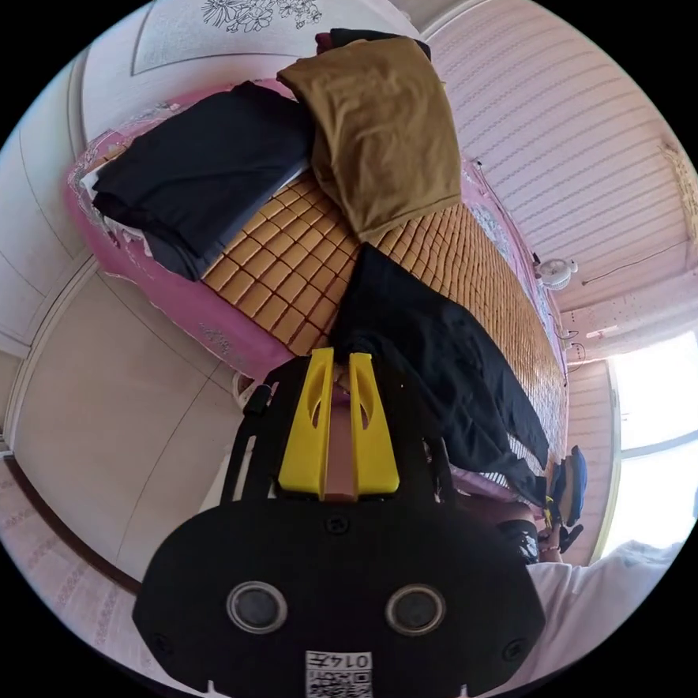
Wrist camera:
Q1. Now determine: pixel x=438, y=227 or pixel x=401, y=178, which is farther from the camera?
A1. pixel x=438, y=227

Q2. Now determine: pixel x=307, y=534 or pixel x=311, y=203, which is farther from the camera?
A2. pixel x=311, y=203

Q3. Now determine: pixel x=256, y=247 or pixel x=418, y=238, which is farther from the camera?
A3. pixel x=418, y=238

